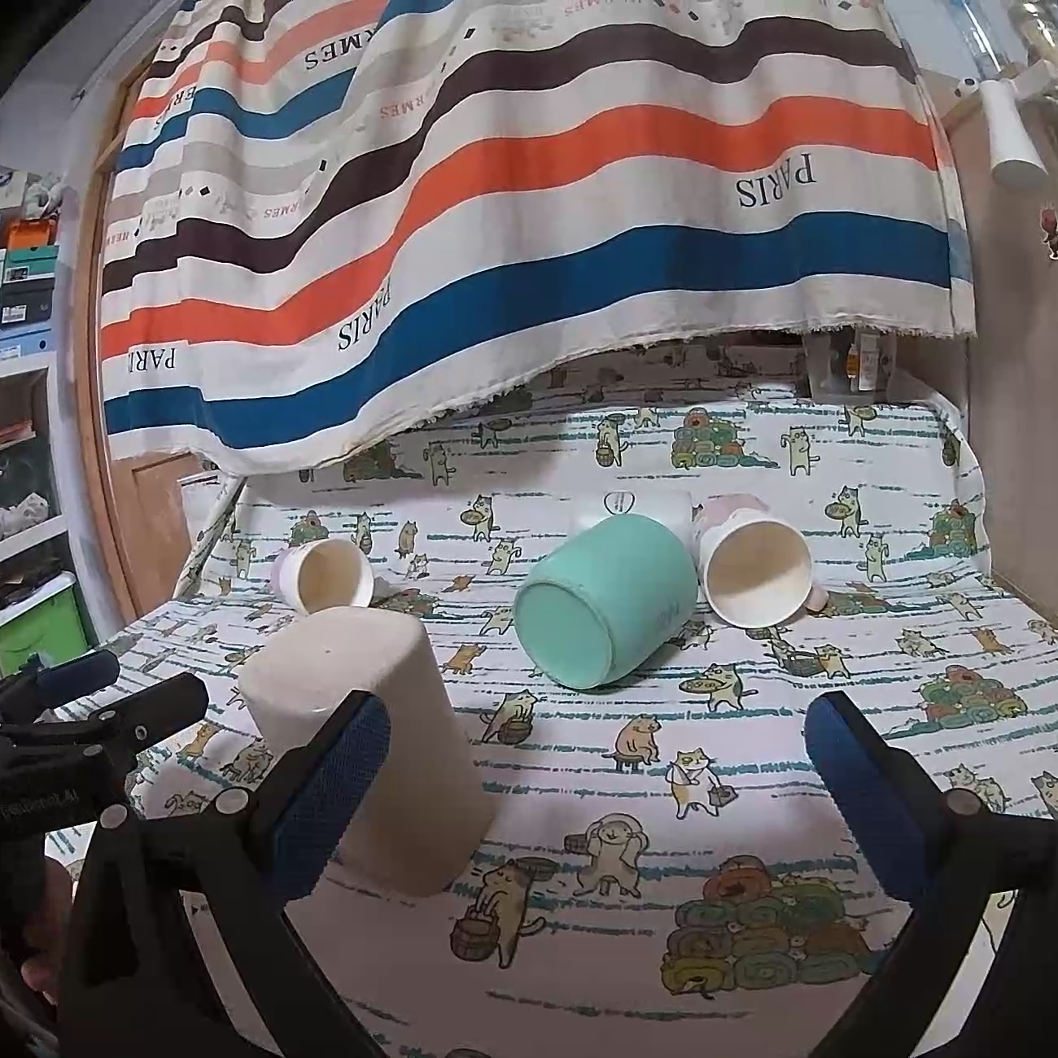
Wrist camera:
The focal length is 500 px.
Compared with 0.19 m, is the teal mug wider?
Answer: no
The white cup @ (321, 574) doesn't move, so does the teal mug have to travel farther from the camera or closer to the camera to get to it?
Answer: farther
The white cup: which way does the teal mug have to move to get there, right or left?
Answer: left
